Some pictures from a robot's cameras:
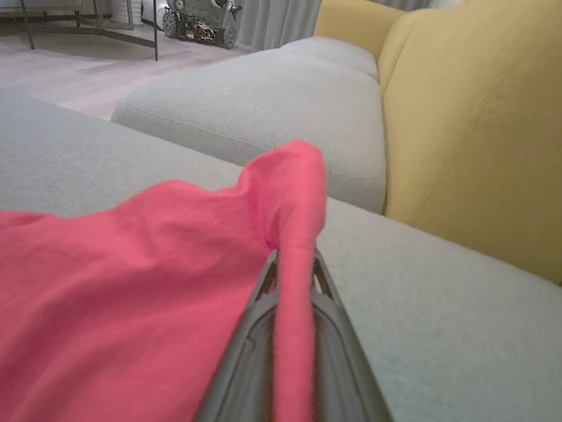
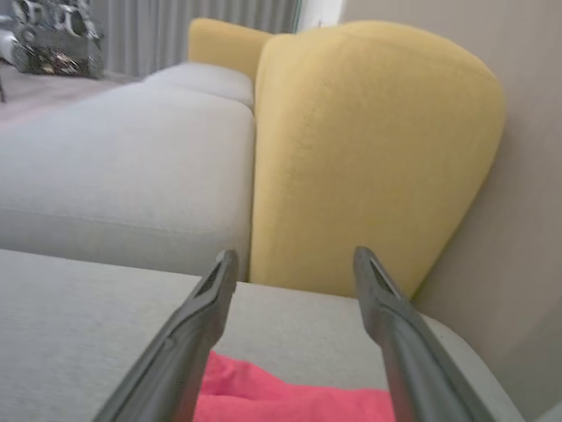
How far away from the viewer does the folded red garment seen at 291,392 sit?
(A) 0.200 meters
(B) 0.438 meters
(A)
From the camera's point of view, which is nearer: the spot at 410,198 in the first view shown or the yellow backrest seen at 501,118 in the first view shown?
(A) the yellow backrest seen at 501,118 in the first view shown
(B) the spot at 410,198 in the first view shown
(A)
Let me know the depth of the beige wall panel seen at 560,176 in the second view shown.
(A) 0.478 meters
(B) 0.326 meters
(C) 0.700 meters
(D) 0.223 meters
(B)
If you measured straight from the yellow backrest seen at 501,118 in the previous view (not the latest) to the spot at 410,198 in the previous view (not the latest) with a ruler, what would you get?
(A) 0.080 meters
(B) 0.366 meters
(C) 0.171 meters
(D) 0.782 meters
(C)
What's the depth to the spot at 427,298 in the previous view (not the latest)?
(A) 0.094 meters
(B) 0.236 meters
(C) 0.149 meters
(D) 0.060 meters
(B)
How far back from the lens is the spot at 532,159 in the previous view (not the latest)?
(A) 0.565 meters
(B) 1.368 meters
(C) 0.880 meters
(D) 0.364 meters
(D)
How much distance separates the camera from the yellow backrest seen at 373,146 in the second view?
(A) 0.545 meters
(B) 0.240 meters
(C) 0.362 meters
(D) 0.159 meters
(C)
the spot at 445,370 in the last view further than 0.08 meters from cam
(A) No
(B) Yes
(A)
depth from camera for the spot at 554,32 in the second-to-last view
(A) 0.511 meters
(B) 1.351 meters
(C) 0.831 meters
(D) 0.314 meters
(D)
